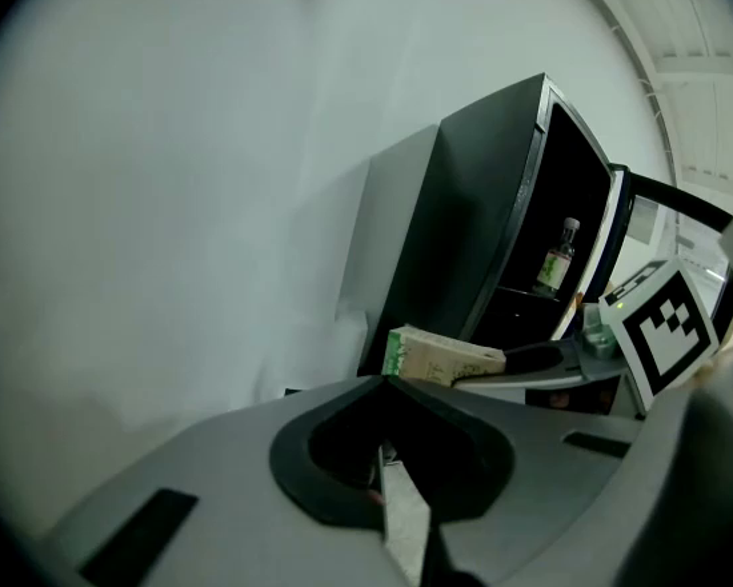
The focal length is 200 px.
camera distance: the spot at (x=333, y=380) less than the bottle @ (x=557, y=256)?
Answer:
no
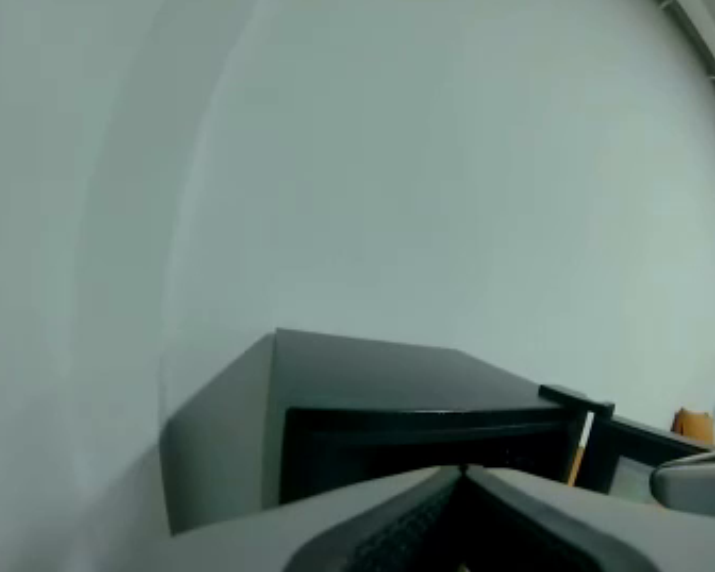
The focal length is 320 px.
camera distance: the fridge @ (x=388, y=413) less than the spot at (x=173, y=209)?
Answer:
yes
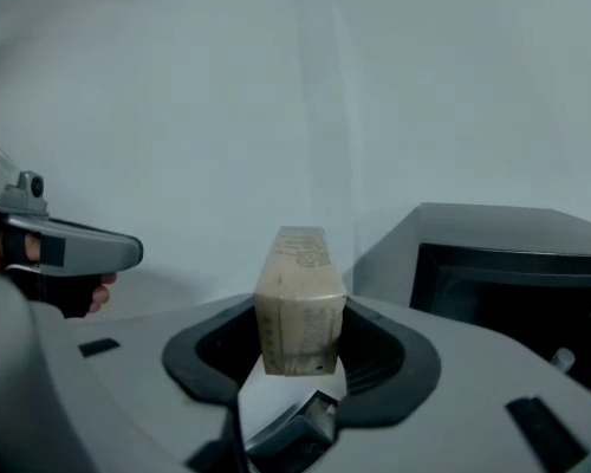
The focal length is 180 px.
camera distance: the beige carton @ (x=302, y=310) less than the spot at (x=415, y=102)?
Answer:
yes
